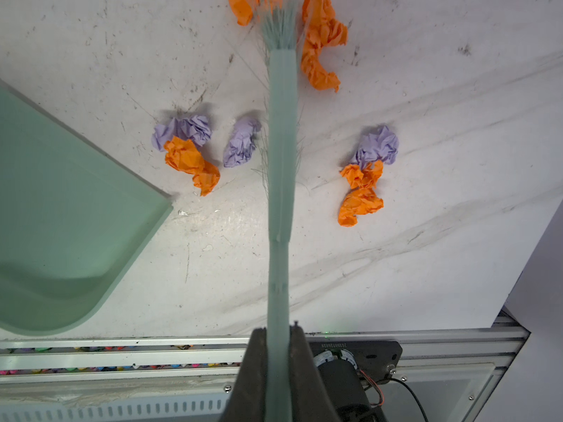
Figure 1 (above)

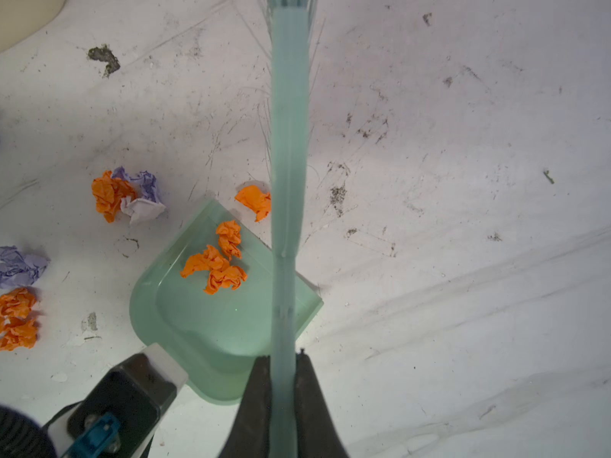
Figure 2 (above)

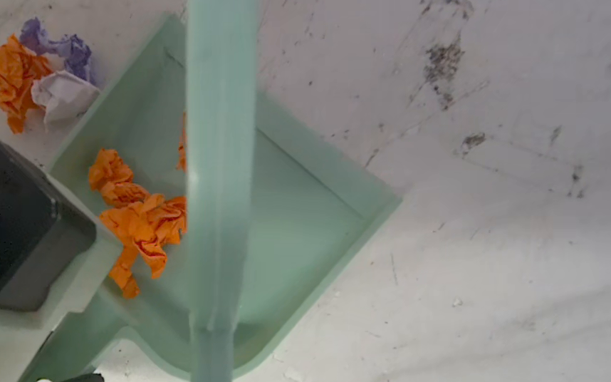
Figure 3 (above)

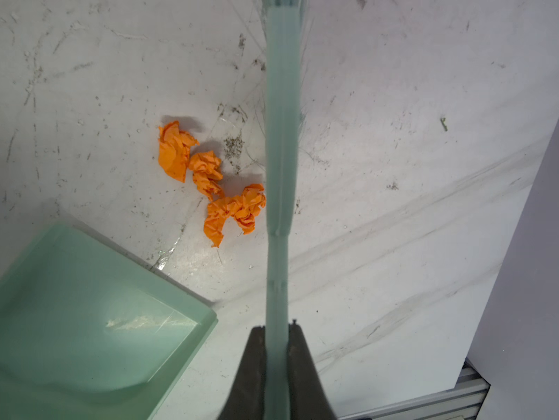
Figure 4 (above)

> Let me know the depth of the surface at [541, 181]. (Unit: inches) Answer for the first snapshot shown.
10.6 inches
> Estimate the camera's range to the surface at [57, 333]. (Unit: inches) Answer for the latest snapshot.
7.1 inches
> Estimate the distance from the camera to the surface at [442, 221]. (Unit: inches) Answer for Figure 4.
10.4 inches
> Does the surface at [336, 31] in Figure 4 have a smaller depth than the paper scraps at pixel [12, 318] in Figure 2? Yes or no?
Yes
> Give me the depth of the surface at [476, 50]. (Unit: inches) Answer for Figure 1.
8.0 inches
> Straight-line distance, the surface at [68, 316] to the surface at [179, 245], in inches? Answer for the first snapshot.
3.6 inches
